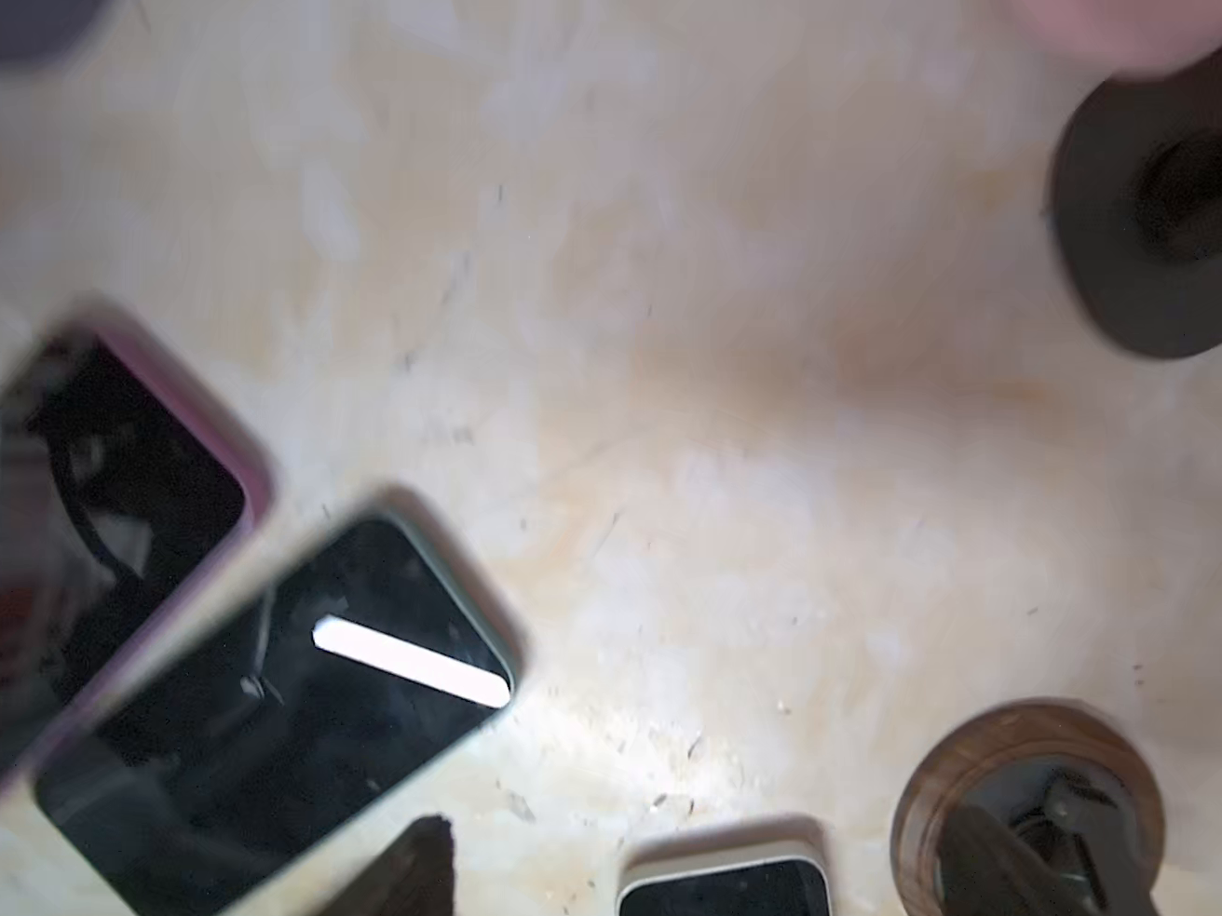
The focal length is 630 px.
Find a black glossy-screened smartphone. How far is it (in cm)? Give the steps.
Position in the image: (343, 680)
Opposite edges: (92, 864), (461, 592)
Span in the image = √((461 - 92)² + (864 - 592)²) = 458 px
Physical span ≈ 15.0 cm
Distance from the camera = focal length · physical span / span in the image = 630 · 15.0 / 458 = 20.6 cm
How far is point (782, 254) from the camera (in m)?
0.185
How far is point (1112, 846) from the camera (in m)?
0.183
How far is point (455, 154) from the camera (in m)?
0.177
